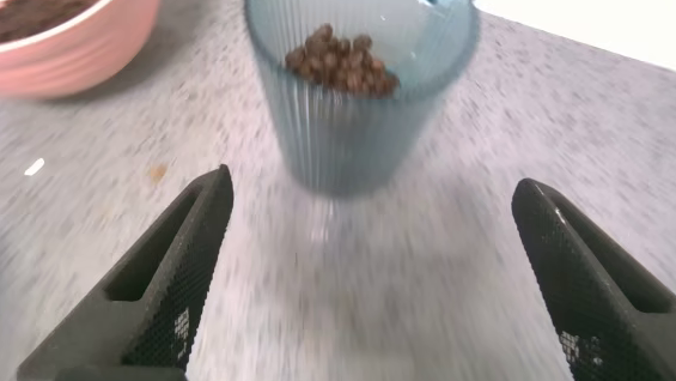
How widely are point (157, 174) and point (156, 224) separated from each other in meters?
0.145

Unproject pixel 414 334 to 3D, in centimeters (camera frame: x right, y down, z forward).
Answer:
(4.0, 7.6, 20.1)

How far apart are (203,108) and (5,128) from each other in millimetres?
114

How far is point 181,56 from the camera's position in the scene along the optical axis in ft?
0.849

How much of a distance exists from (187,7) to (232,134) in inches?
4.29

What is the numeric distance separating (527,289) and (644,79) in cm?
19.3

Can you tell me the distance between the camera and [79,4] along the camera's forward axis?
0.840 ft

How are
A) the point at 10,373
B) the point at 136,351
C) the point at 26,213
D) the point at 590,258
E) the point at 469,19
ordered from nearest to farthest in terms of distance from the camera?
the point at 136,351 < the point at 590,258 < the point at 469,19 < the point at 10,373 < the point at 26,213

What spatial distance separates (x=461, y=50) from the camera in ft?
0.509

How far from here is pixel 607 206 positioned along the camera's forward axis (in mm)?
240

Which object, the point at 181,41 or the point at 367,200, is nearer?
the point at 367,200

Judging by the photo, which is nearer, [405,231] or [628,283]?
[628,283]

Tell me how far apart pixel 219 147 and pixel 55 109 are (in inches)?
4.05

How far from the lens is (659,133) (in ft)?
0.871

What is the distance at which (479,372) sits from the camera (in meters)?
0.196

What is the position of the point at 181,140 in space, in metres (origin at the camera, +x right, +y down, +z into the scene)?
(-0.094, -0.030, 0.235)

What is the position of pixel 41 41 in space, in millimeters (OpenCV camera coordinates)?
(-130, -65, 172)

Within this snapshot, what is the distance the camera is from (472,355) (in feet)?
0.654

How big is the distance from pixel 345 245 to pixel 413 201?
0.161ft

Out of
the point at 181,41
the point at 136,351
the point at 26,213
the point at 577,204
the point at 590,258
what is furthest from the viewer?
the point at 181,41

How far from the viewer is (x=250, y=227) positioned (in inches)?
8.55

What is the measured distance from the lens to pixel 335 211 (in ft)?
0.736

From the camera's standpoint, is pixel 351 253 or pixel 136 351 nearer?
pixel 136 351
